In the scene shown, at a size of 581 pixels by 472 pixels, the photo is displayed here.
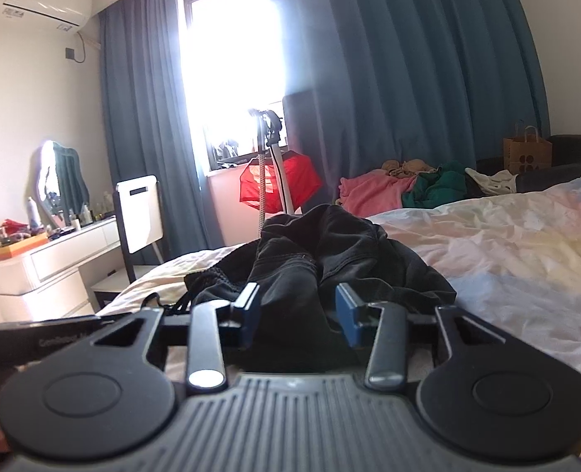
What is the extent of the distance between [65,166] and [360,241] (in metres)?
2.006

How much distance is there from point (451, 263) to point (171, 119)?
1.946 meters

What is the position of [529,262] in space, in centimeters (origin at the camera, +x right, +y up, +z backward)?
(43.6, -5.6, -44.0)

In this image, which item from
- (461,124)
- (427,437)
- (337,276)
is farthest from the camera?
(461,124)

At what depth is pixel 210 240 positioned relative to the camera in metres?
2.068

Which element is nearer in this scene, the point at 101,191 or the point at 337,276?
the point at 337,276

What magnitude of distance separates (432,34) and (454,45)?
15.2cm

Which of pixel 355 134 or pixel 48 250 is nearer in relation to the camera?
pixel 48 250

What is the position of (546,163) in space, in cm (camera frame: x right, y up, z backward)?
(145.5, 38.8, -126.8)

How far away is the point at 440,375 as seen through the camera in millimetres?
55

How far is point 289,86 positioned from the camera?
5.617ft

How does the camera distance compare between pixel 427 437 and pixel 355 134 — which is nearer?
pixel 427 437

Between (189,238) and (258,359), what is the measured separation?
184.2 centimetres

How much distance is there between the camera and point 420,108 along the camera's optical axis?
63.68 inches

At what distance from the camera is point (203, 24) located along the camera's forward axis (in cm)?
185.4

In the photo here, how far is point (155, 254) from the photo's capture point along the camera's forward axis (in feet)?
6.924

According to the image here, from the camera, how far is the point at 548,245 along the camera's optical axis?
45.9 cm

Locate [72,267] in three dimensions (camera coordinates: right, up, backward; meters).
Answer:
(-1.074, -0.170, -1.245)

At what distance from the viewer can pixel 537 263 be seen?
0.427 meters

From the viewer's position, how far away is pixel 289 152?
157.4cm

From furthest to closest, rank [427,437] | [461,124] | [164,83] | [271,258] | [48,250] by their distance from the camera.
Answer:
[164,83] → [461,124] → [48,250] → [271,258] → [427,437]

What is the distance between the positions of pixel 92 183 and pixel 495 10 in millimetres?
3057

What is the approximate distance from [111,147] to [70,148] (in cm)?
43.0
